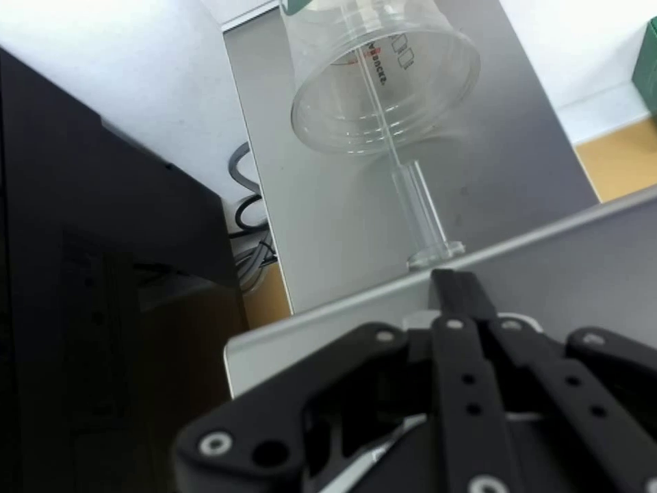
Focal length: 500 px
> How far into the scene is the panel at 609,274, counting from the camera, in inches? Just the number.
6.4
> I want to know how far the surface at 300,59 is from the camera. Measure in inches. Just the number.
9.4
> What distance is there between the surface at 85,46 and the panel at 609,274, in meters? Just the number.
0.374
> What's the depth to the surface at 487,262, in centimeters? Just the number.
17.7
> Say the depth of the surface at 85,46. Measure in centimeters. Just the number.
37.5
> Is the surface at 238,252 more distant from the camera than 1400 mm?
no
